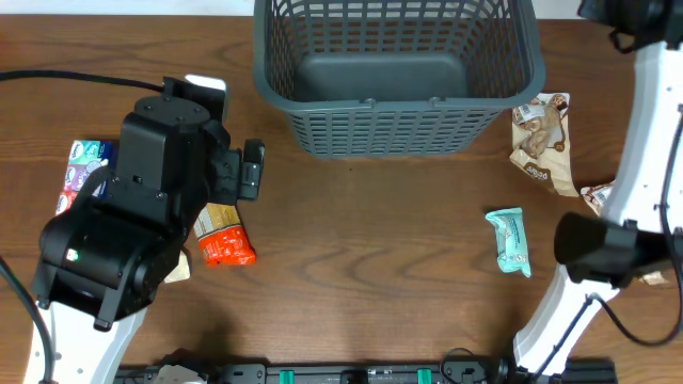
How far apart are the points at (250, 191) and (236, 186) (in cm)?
2.8
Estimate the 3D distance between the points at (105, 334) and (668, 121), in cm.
51.8
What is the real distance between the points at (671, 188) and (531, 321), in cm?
28.4
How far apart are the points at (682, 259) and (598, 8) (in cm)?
33.7
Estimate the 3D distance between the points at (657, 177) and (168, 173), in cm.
44.6
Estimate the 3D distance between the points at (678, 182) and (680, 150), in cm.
3.1
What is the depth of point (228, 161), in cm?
49.9
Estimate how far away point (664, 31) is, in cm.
45.3
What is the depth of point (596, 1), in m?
0.62
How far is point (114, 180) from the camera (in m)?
0.38
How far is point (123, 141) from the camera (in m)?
0.36
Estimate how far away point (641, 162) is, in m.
0.47
